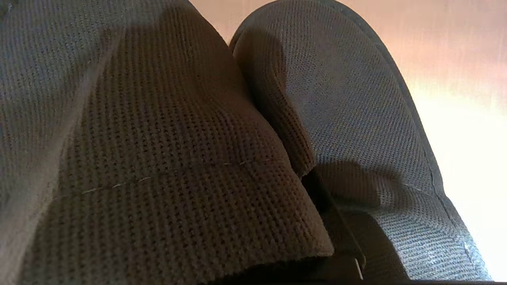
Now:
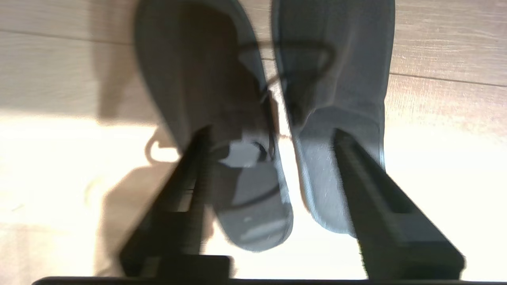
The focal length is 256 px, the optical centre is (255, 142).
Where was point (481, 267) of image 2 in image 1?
out of view
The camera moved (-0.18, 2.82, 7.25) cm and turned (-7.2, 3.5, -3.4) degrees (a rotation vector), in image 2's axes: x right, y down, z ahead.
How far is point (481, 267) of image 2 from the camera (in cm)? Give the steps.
Match in image 1: out of view, so can't triangulate
Depth ≈ 29.7 cm
